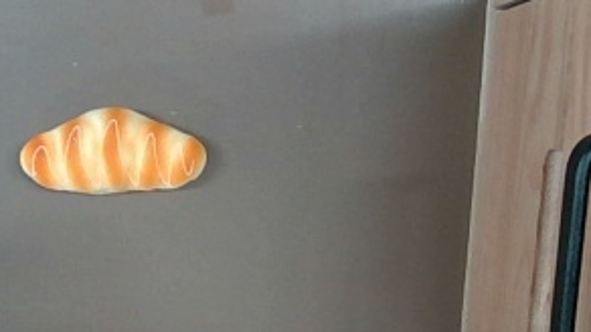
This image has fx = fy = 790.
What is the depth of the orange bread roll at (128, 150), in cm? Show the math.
Real size: about 13.4 cm
Edges: (23, 150), (205, 150)
Apparent size = 205 - 23 = 182 px
Distance = focal length * real size / apparent size = 790 * 13.4 / 182 = 58.2 cm
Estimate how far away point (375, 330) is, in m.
0.621
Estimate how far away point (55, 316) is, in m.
0.624
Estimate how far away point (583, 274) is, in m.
0.411
